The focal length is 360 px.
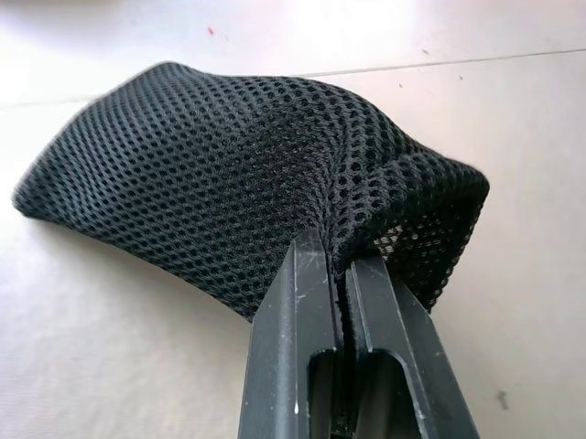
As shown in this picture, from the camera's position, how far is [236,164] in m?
0.118

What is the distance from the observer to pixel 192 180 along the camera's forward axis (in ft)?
0.399

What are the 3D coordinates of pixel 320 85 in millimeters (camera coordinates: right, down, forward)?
(9, -43, 115)

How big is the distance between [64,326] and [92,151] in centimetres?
6.4

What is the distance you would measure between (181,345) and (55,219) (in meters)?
0.068

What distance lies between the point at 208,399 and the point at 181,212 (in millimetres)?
65

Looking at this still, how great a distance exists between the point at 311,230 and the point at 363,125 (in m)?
0.032

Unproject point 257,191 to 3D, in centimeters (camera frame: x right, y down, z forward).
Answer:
(-1.1, -0.9, 11.4)

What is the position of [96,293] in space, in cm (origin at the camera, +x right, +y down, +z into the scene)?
(-7.1, 2.6, 12.8)

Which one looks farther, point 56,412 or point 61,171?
point 61,171

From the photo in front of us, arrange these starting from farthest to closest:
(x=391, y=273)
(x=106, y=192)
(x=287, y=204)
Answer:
(x=106, y=192)
(x=287, y=204)
(x=391, y=273)

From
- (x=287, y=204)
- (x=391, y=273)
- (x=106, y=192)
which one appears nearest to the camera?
(x=391, y=273)

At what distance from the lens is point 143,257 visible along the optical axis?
0.431 ft

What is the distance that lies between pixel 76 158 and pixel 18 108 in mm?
49

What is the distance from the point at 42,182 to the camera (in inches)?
5.31

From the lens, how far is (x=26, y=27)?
17.8cm

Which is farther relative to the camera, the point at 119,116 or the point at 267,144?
the point at 119,116

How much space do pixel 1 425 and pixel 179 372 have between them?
0.051 meters

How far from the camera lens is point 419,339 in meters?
0.061

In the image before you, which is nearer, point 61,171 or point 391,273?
point 391,273

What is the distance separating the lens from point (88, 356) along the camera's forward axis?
0.118 meters

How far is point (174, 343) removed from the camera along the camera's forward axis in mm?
126

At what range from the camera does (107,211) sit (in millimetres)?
130
